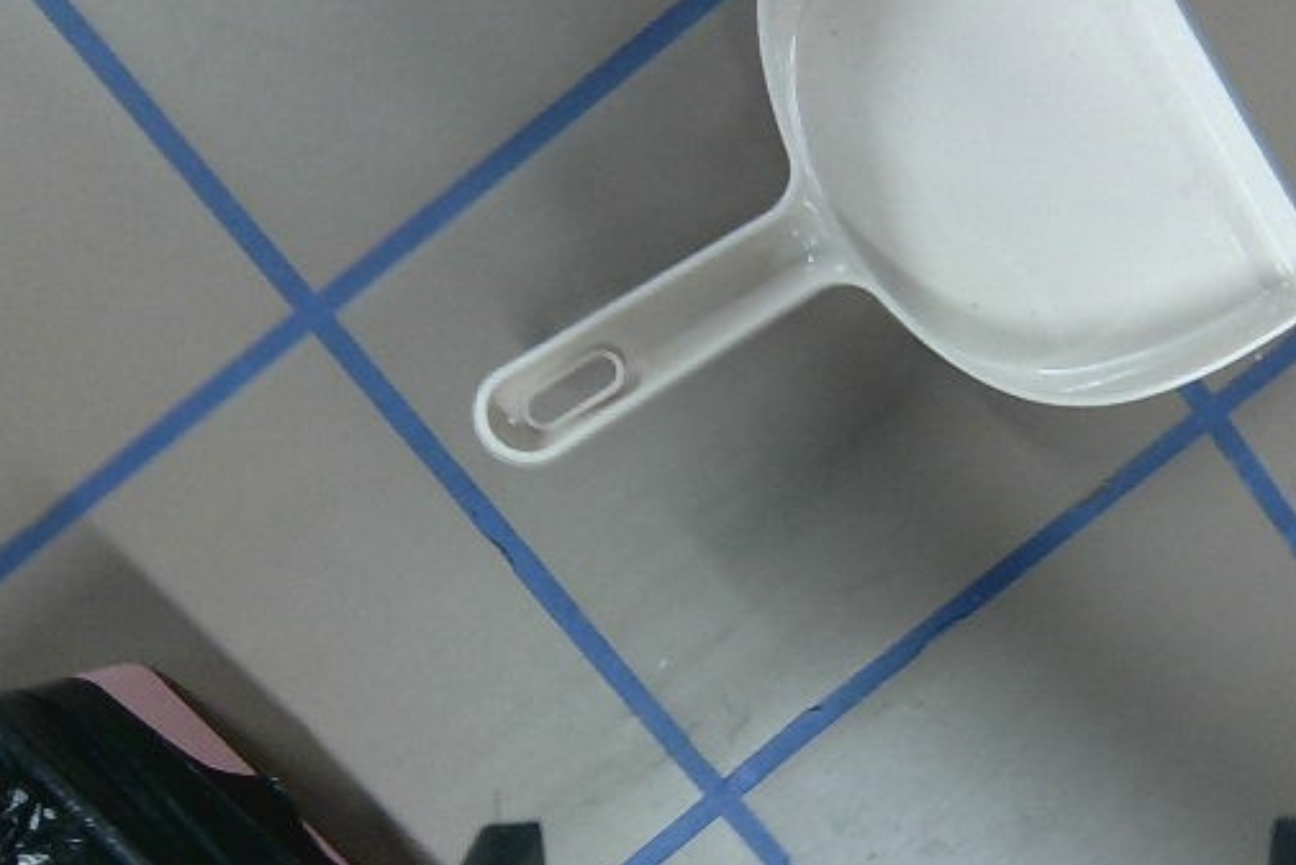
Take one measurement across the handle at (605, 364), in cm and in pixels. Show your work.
True size: about 14.1 cm
Edge pixels: (481, 441), (825, 230)
Size in the image = sqrt((825 - 481)^2 + (441 - 230)^2) = 404 px
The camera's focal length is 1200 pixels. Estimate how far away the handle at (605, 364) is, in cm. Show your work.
Distance from the camera = focal length * true size / size in the image = 1200 * 14.1 / 404 = 41.9 cm
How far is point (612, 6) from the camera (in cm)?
43.2
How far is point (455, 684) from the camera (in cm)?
46.0
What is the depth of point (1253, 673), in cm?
48.2
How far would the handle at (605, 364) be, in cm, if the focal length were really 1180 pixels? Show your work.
Distance from the camera = focal length * true size / size in the image = 1180 * 14.1 / 404 = 41.2 cm
